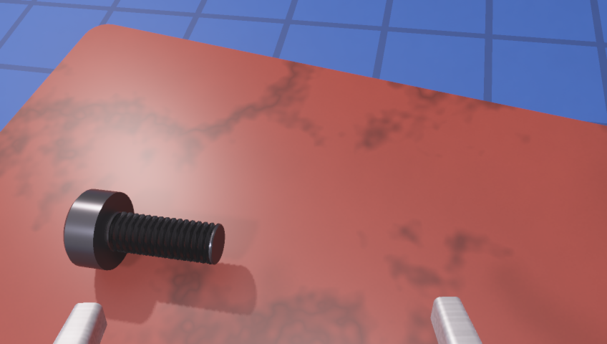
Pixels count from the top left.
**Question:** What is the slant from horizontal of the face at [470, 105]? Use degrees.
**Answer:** about 0 degrees

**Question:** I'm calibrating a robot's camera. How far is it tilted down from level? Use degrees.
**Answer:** about 55 degrees

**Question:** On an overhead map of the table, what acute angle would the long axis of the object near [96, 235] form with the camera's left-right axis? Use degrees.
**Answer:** about 10 degrees

